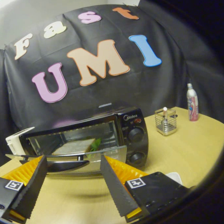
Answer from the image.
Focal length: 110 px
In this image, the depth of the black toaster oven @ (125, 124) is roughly 21.8 cm.
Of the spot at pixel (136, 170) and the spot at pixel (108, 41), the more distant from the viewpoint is the spot at pixel (108, 41).
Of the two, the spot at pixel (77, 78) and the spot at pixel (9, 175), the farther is the spot at pixel (77, 78).
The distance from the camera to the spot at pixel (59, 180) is 24.6 cm.
